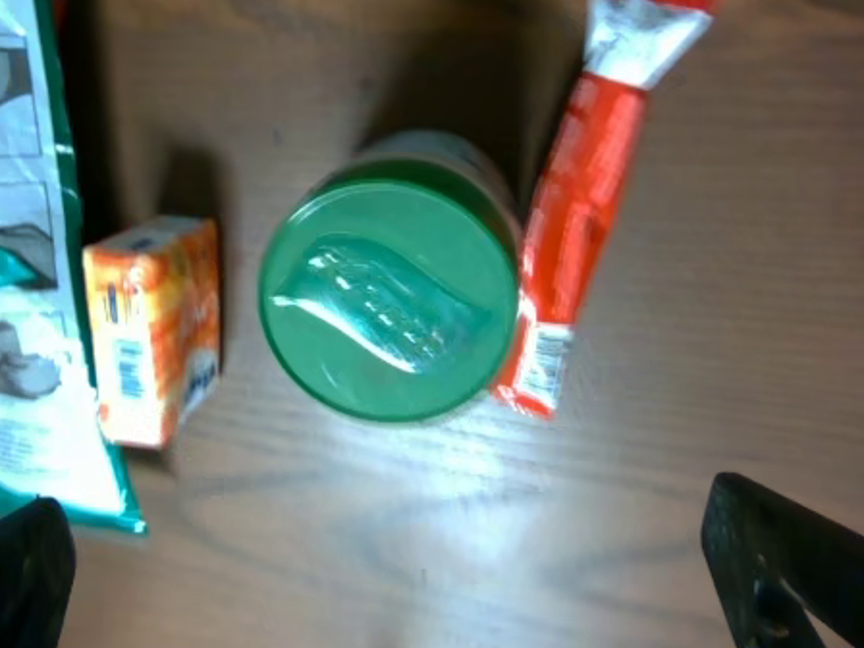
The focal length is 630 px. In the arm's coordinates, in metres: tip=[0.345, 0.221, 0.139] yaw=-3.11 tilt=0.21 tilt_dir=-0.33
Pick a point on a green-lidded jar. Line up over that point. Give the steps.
Green-lidded jar: pixel (388, 284)
Going straight down, the gripper lands at: (426, 362)
Offset right in the picture ≈ -0.010 m
Offset up in the picture ≈ 0.019 m
Picture right, in the arm's axes = (cos(yaw), sin(yaw)) = (cos(-3.11), sin(-3.11)) = (-1.000, -0.032)
Picture up, in the arm's axes = (-sin(yaw), cos(yaw)) = (0.032, -1.000)
Move = offset right × picture right + offset up × picture up = -0.010 × (-1.000, -0.032) + 0.019 × (0.032, -1.000) = (0.011, -0.019) m
Target = tip + move = (0.345, 0.221) + (0.011, -0.019) = (0.356, 0.202) m
Distance to move = √(0.011² + (-0.019)²) = 0.022 m
Lined up to begin with (within 0.02 m)? 0.022 ≥ 0.02, so no
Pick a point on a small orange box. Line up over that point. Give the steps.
Small orange box: pixel (153, 267)
Going straight down, the gripper lands at: (426, 362)
Offset right in the picture ≈ -0.096 m
Offset up in the picture ≈ 0.008 m
Picture right, in the arm's axes = (cos(yaw), sin(yaw)) = (cos(-3.11), sin(-3.11)) = (-1.000, -0.032)
Picture up, in the arm's axes = (-sin(yaw), cos(yaw)) = (0.032, -1.000)
Move = offset right × picture right + offset up × picture up = -0.096 × (-1.000, -0.032) + 0.008 × (0.032, -1.000) = (0.096, -0.005) m
Target = tip + move = (0.345, 0.221) + (0.096, -0.005) = (0.441, 0.216) m
Distance to move = √(0.096² + (-0.005)²) = 0.096 m
Lined up to begin with (within 0.02 m)? 0.096 ≥ 0.02, so no
